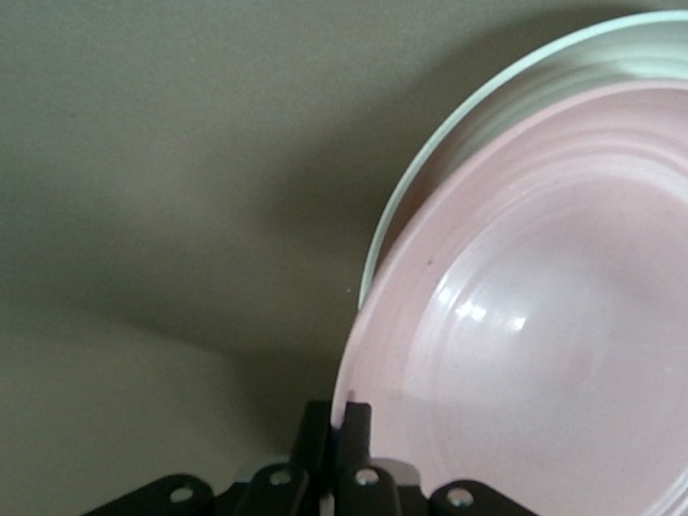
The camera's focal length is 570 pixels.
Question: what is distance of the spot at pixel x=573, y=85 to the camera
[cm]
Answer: 16.8

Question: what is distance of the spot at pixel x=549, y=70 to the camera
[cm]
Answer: 17.5

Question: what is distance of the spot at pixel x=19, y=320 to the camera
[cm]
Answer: 19.6

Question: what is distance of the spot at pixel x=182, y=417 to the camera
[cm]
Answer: 21.5

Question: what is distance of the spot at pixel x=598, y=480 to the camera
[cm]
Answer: 20.0

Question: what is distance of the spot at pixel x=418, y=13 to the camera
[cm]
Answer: 17.3

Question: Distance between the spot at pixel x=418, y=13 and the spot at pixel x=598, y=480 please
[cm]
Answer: 17.3

